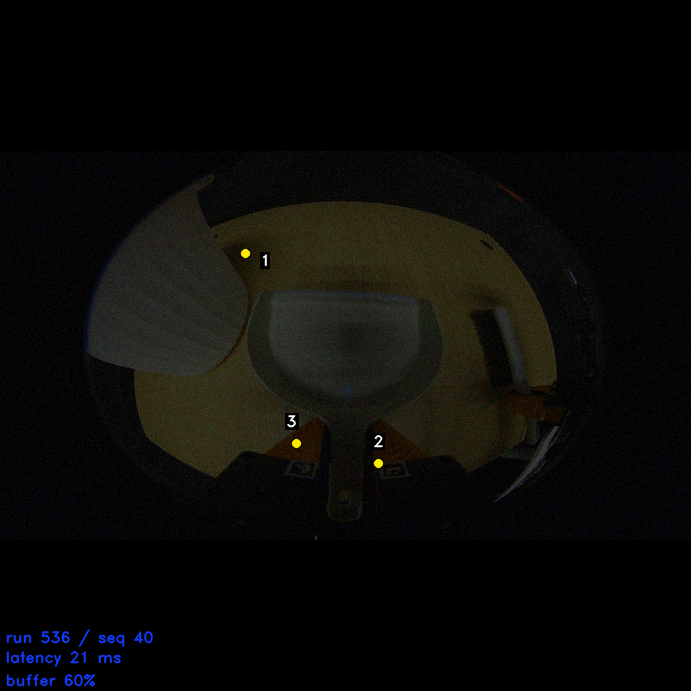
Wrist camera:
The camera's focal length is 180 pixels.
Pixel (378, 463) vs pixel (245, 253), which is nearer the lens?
pixel (378, 463)
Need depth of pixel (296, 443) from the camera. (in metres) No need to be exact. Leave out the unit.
0.09
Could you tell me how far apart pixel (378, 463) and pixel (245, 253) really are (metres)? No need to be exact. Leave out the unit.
0.33
